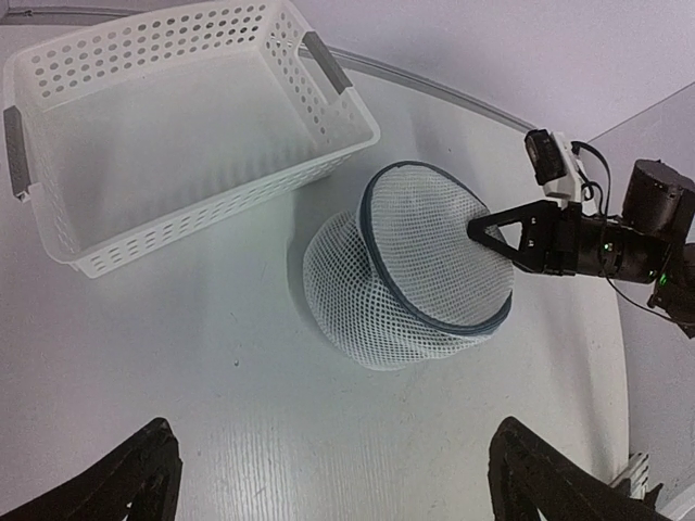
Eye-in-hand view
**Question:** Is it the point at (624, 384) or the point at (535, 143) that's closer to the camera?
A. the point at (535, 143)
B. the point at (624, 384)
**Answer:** A.

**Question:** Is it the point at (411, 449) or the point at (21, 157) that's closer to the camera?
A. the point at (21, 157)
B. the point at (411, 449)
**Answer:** A.

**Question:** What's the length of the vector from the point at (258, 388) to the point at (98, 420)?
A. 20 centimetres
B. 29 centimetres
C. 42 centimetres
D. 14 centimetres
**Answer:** D.

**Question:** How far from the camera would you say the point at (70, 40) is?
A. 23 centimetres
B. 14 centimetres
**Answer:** A.

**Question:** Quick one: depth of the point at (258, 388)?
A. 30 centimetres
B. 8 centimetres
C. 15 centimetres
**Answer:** A.

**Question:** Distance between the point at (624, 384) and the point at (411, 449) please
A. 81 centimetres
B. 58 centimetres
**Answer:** B.

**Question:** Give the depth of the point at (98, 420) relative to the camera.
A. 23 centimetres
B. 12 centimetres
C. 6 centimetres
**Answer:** A.

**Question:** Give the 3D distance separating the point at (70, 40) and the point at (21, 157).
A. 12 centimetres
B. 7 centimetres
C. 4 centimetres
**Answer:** A.

